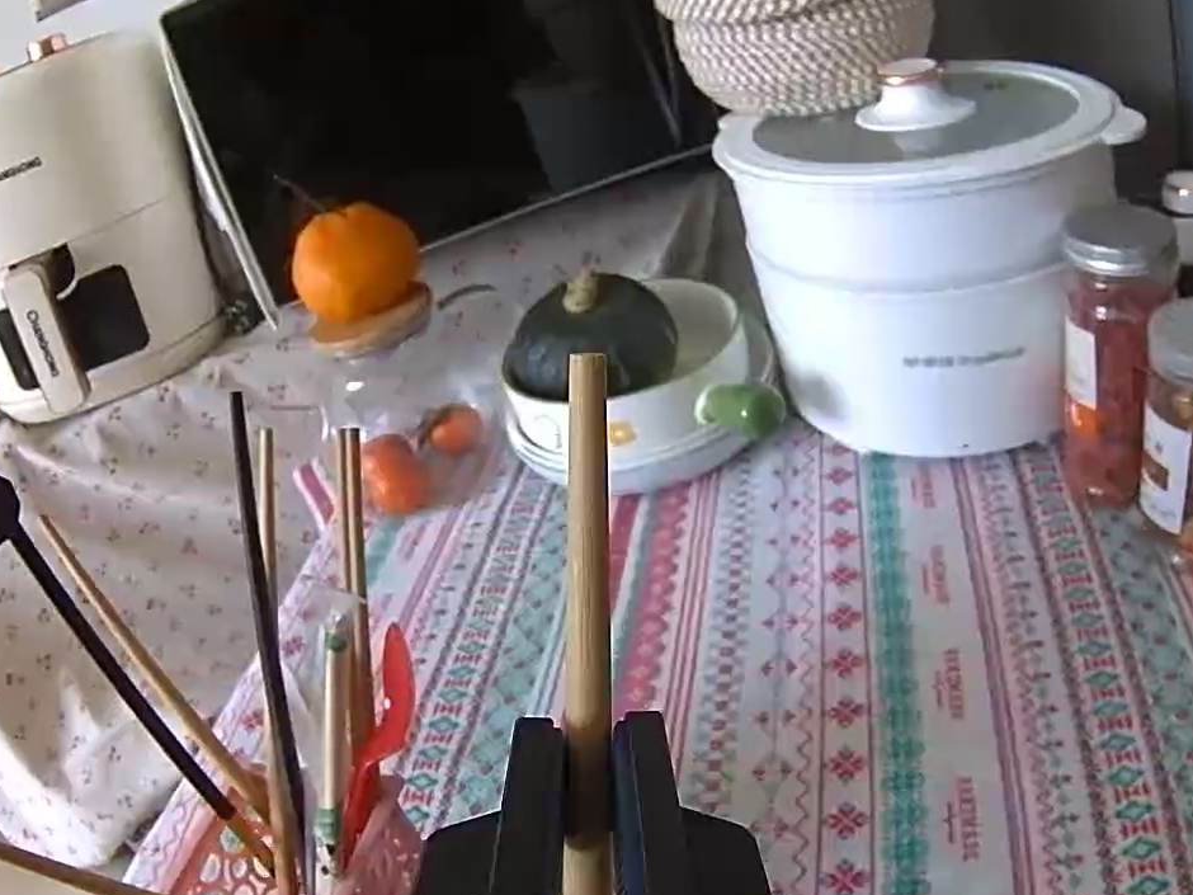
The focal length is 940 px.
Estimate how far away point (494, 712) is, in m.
0.453
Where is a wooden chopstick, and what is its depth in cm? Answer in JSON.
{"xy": [113, 890], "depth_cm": 25.9}
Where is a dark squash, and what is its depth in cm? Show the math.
Position in the image: (614, 318)
Opposite edges: (510, 341), (674, 325)
Apparent size = sqrt((674 - 510)^2 + (341 - 325)^2) = 165 px
Physical size ≈ 10.0 cm
Depth = focal length * physical size / apparent size = 940 * 10.0 / 165 = 57.0 cm
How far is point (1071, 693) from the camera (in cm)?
36.3
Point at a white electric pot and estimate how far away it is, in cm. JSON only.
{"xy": [902, 226], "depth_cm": 42.4}
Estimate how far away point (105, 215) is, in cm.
65.4
